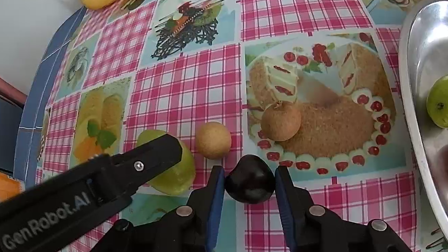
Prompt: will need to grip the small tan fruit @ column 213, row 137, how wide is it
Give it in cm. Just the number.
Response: 2.4

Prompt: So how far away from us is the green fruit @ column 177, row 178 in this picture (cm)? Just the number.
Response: 12.4

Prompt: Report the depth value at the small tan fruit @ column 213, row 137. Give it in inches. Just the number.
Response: 5.2

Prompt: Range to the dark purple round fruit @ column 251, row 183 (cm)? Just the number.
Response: 11.2

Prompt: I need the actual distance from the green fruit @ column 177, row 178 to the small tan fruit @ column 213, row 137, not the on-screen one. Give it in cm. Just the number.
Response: 3.6

